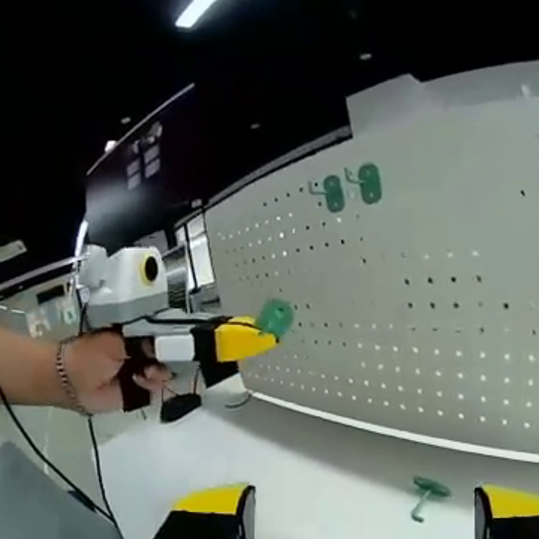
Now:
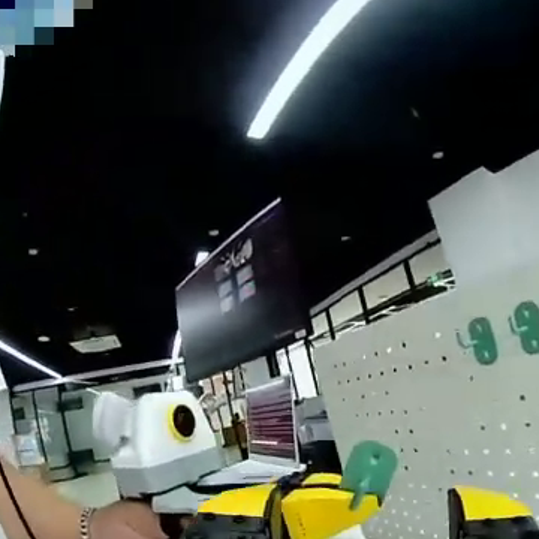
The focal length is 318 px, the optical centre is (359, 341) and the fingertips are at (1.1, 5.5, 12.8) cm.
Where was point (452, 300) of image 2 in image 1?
[314, 162]
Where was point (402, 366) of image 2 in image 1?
[271, 217]
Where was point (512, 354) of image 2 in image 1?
[355, 203]
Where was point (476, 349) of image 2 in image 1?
[328, 200]
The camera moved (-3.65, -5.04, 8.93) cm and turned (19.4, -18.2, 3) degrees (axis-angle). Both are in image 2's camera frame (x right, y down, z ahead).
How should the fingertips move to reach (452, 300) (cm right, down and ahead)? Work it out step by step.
Same point in image 1: (314, 162)
Lens distortion: too large to triangulate
Estimated depth ≈ 30.2 cm
Right of the camera ≈ 9.2 cm
Down from the camera ≈ -4.1 cm
Offset = (right, down, depth) − fingertips = (9.2, -4.1, 30.2) − (1.1, 5.5, 12.8) = (8.1, -9.6, 17.4) cm
Is that point where the fingertips would close? no
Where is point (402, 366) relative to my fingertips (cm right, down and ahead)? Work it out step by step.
Same point in image 1: (271, 217)
Lens distortion: too large to triangulate
Estimated depth ≈ 37.2 cm
Right of the camera = (x − centre x) × depth ÷ focal length = (402 − 359) × 37.2 ÷ 318 = 5.0 cm
Down from the camera = (y − centre y) × depth ÷ focal length = (366 − 341) × 37.2 ÷ 318 = 2.9 cm
Offset = (right, down, depth) − fingertips = (5.0, 2.9, 37.2) − (1.1, 5.5, 12.8) = (3.9, -2.6, 24.4) cm
Is that point where the fingertips would close? no
